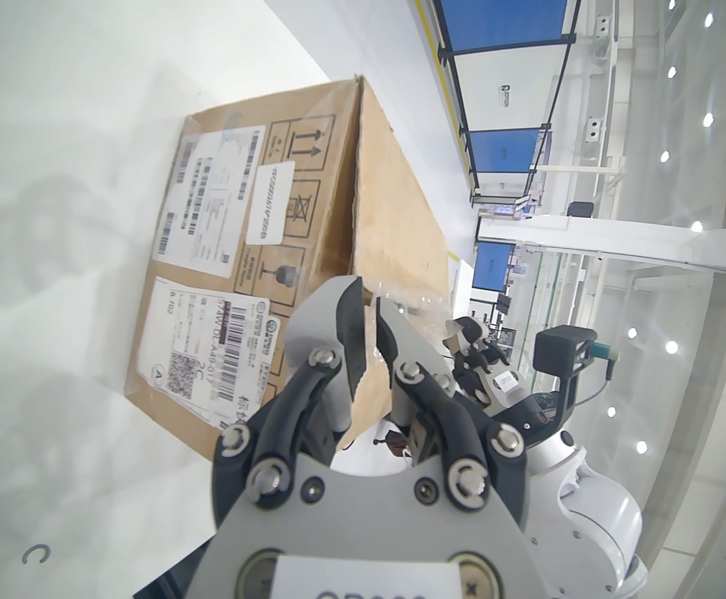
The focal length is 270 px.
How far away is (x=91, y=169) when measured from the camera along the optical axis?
16.5 cm

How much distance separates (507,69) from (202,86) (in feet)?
11.258

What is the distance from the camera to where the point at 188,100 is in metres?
0.207

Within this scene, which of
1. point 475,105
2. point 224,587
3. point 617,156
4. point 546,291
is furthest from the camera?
point 546,291

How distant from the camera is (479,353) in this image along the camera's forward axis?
0.306 metres

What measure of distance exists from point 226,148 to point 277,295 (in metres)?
0.118

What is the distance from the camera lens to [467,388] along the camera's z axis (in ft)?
0.998

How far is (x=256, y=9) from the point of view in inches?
9.29

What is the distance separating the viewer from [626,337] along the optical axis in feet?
17.532

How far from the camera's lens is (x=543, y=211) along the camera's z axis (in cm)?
553.4

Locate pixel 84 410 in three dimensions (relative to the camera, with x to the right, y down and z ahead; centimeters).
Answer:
(-21.1, 8.2, 18.5)

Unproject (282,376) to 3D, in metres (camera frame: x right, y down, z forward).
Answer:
(-0.047, 0.041, 0.144)

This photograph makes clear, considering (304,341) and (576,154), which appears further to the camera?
(576,154)

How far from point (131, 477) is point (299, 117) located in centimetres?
32.0

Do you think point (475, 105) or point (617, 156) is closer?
point (475, 105)

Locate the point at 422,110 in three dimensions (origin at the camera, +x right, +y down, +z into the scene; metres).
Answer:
(0.462, -1.677, 2.353)

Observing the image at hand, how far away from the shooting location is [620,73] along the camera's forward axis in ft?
13.818

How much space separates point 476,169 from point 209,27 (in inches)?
208.43

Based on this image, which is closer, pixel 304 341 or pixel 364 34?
pixel 304 341

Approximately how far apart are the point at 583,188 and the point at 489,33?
4378 mm

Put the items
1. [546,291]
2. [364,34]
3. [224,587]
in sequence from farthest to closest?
[546,291] → [364,34] → [224,587]

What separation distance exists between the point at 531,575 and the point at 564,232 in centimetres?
645.8

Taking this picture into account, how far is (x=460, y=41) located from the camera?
90.12 inches
